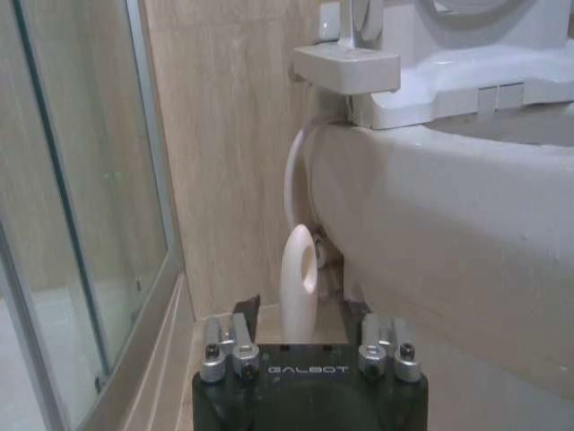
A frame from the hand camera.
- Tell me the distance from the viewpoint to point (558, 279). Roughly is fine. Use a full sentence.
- From the lens, point (558, 279) is about 24 centimetres away.
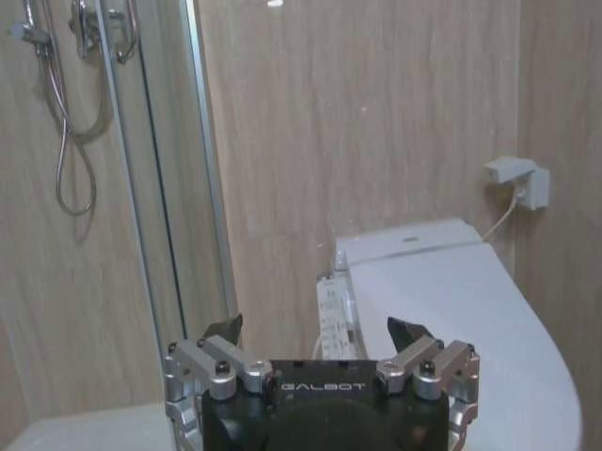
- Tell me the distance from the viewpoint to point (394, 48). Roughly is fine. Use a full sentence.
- From the lens, point (394, 48) is about 100 centimetres away.
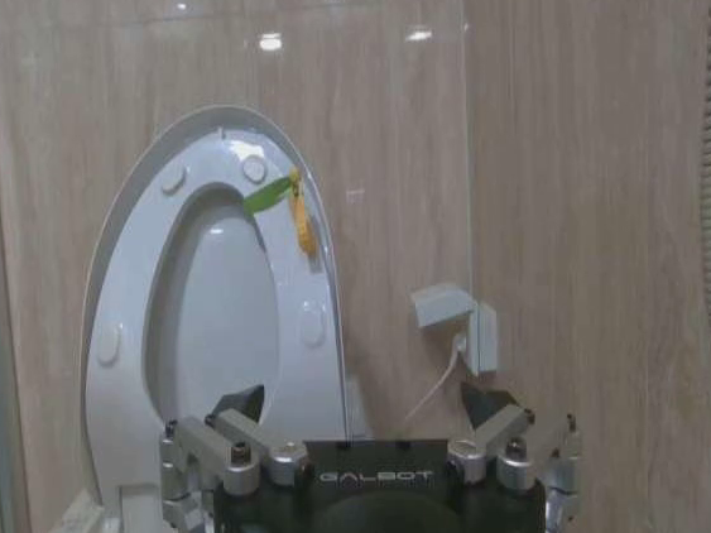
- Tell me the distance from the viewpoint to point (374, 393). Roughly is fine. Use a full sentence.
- From the lens, point (374, 393) is about 88 centimetres away.
